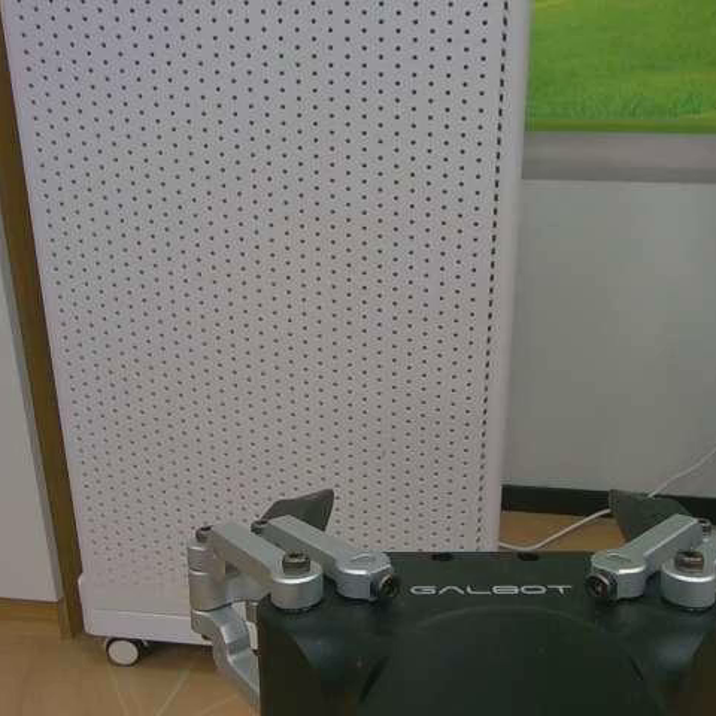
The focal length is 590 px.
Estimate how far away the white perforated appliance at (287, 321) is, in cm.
69.1
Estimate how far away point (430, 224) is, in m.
0.624
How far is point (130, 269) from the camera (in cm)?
66.4
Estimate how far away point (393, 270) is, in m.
0.639
